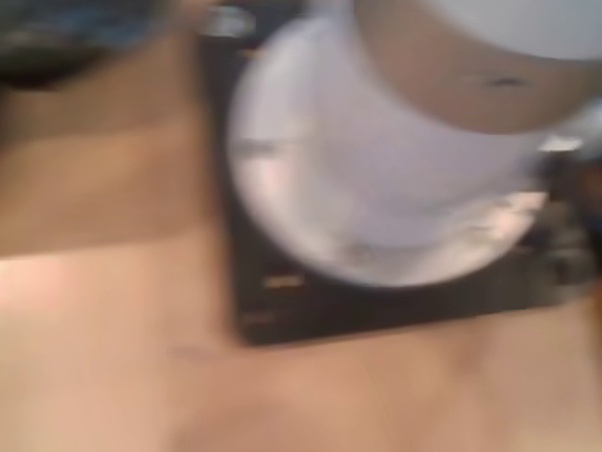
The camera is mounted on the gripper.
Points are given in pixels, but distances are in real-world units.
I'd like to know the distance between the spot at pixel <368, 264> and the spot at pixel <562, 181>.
9.2 cm
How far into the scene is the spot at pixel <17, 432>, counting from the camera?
32.3 cm
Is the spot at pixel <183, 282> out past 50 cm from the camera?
Nope
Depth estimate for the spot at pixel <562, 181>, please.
37.9 cm
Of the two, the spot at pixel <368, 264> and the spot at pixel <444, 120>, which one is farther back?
The spot at pixel <368, 264>
